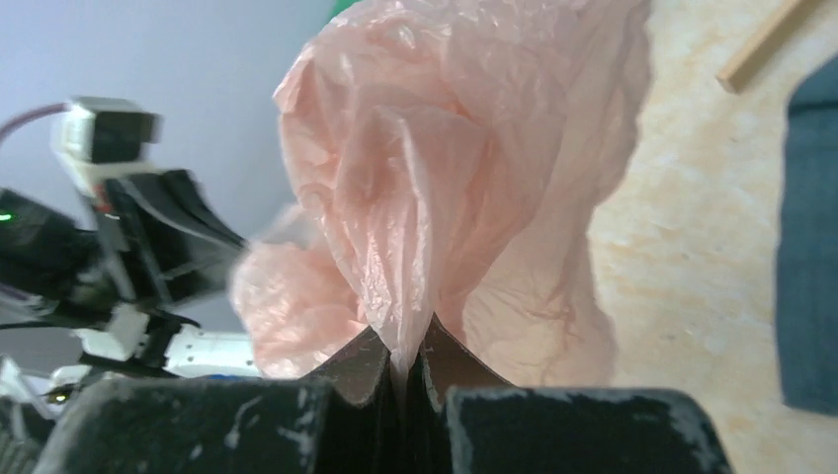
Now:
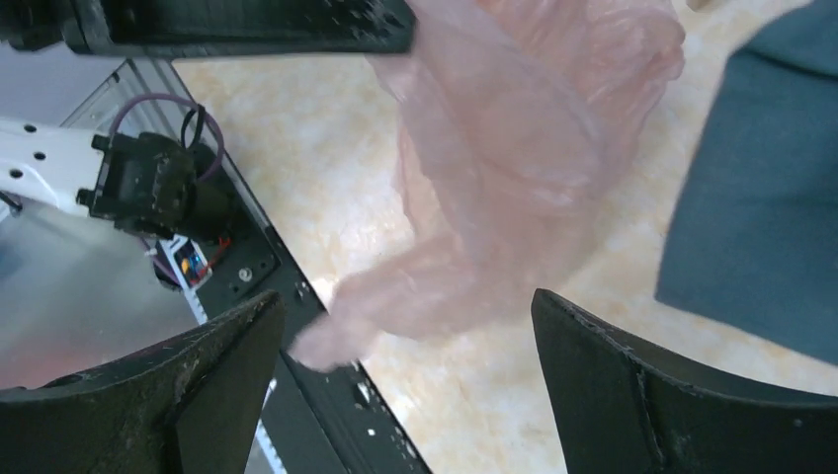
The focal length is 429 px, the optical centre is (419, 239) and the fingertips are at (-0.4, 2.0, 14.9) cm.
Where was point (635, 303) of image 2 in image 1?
[761, 412]
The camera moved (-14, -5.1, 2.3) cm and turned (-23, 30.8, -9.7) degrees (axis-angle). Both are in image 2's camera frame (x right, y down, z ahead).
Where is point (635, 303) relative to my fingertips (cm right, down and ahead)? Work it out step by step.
In image 1: (761, 412)
Lens distortion: small
Without the rotation = (761, 412) rotated by (23, -30.8, 9.7) degrees = (454, 237)
Disparity in x = 454 − 635 = -181 px
Pixels from centre = 454 − 419 = 35 px
Depth = (focal length × move right − pixels from centre × move ahead) ÷ disparity = (429 × (-14) − 35 × 2.3) ÷ (-181) = (-6006 − 80.5) ÷ (-181) = -6086.5 ÷ (-181) = 33.6 cm
Right of the camera ≈ 17.1 cm
Down from the camera ≈ 5.0 cm
Offset = (right, down, depth) − fingertips = (17.1, 5.0, 33.6) − (-0.4, 2.0, 14.9) = (17.5, 3.0, 18.7) cm
Would the fingertips close on that exact spot? no
